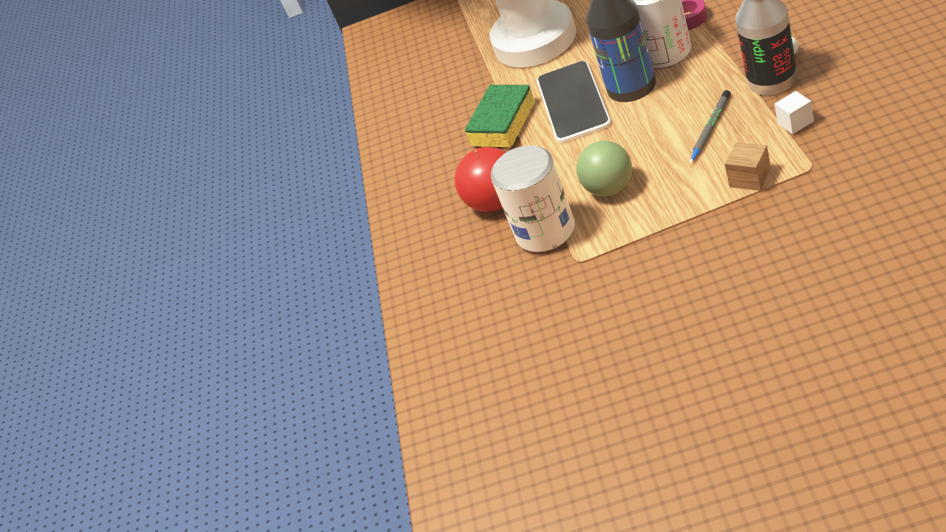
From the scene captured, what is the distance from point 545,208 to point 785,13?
37.5 centimetres

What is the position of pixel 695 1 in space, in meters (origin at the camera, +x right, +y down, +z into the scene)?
(0.305, -0.363, 1.584)

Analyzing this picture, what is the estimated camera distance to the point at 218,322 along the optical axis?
9.256ft

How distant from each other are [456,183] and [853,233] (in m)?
0.472

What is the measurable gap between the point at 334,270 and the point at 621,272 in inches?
62.82

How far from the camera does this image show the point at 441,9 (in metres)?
1.819

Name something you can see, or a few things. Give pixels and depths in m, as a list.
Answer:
- phone (573, 102): 1.532 m
- ball (604, 168): 1.350 m

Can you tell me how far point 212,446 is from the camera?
253.8 centimetres

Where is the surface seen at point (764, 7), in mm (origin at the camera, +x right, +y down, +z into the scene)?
(343, -304, 1357)

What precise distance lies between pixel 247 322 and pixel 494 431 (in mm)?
1682

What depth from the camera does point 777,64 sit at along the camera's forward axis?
140.0 cm

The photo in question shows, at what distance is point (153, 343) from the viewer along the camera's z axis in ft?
9.324

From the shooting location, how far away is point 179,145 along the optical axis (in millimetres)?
3437

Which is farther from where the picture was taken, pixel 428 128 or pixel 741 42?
pixel 428 128

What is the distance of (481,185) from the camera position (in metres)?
1.396

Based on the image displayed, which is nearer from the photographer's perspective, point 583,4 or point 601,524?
point 601,524

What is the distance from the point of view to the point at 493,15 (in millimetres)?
1757

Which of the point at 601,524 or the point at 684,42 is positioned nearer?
the point at 601,524
